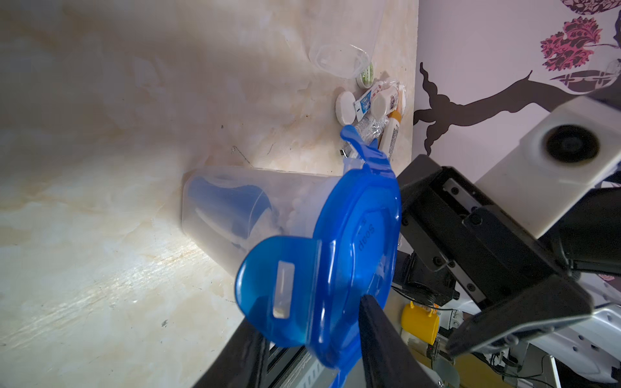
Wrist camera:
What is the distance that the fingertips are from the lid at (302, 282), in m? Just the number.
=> 0.034
